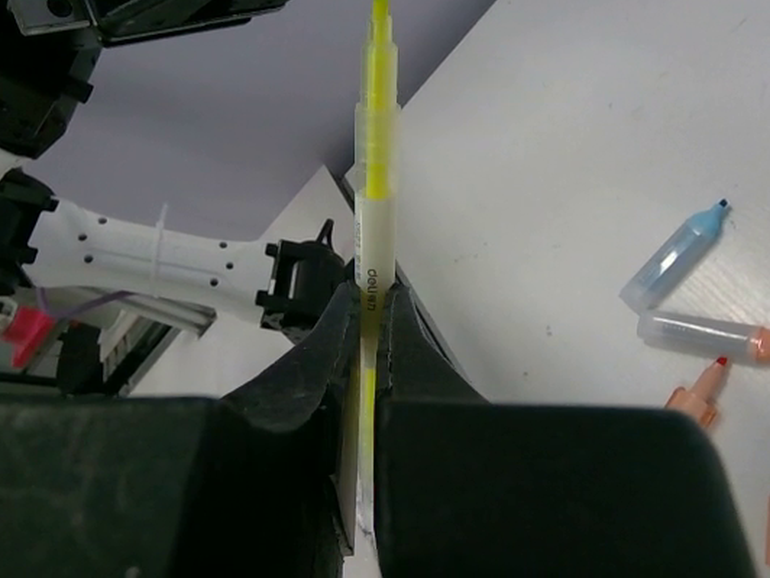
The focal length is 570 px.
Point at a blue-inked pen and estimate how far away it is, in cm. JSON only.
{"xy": [692, 241], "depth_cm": 41.5}
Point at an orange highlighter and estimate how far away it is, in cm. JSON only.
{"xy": [692, 400], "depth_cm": 36.7}
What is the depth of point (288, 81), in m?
0.728
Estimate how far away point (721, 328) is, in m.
0.374
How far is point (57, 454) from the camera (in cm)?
3.2
